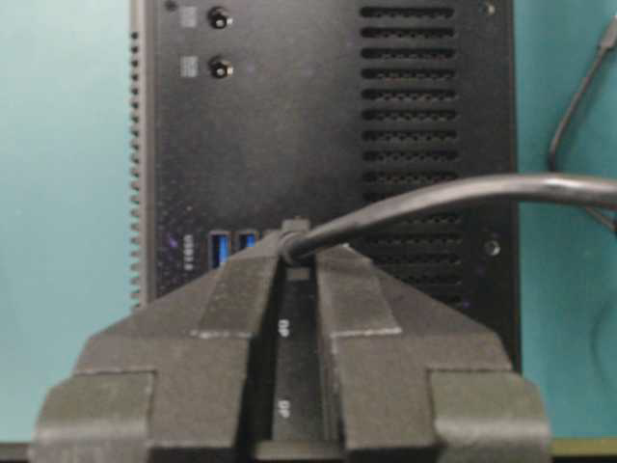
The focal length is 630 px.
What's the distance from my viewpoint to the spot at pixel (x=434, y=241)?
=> Approximately 0.187 metres.
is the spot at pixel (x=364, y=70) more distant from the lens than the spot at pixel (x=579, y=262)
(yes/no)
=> No.
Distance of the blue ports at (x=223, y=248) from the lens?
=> Approximately 0.183 metres.
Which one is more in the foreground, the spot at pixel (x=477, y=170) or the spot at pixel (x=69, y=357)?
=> The spot at pixel (x=477, y=170).
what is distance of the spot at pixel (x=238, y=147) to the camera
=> Approximately 0.180 metres.
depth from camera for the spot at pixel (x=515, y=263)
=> Approximately 0.187 metres.
